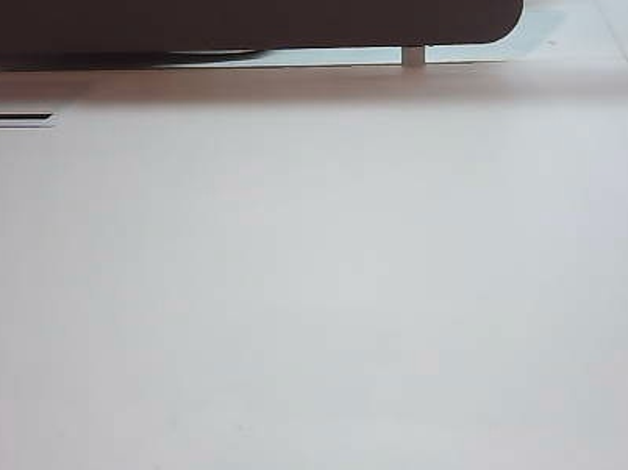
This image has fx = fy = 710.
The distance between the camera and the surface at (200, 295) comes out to 39.8 centimeters.
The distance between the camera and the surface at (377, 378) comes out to 32.6 centimeters.
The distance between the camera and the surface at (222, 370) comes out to 34.1 centimeters.
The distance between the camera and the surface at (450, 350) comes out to 33.8 centimeters.
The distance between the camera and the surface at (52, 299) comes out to 40.8 centimeters.
